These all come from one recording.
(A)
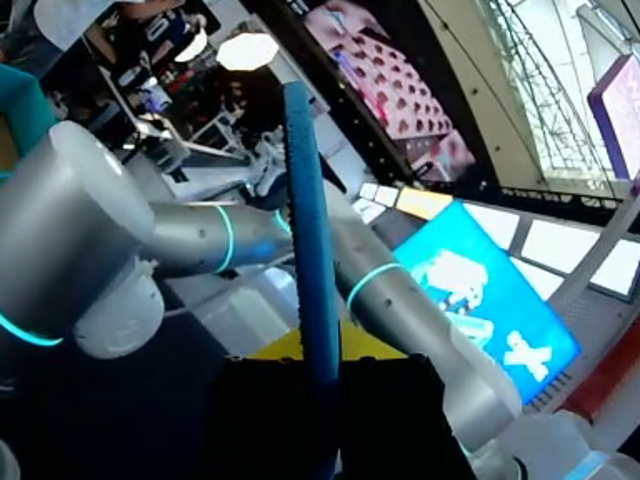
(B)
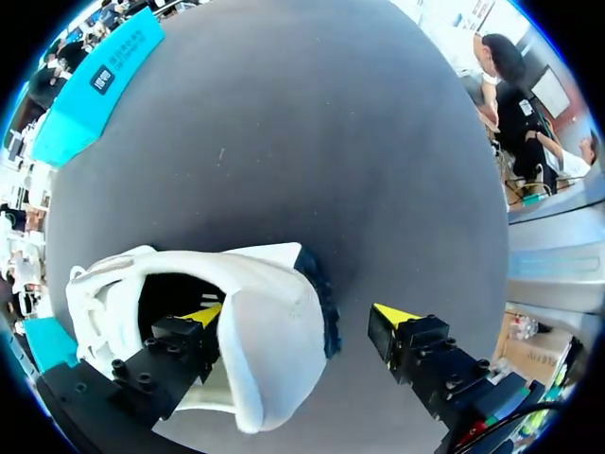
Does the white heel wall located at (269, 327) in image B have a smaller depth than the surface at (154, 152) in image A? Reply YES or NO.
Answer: YES
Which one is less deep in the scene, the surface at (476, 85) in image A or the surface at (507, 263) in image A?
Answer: the surface at (507, 263) in image A
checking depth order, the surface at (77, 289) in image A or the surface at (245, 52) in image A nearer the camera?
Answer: the surface at (77, 289) in image A
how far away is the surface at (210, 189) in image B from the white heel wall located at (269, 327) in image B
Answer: 0.5 ft
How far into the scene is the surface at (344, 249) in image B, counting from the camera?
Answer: 0.5 ft
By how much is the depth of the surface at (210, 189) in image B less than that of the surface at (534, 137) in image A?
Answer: 16.2 ft
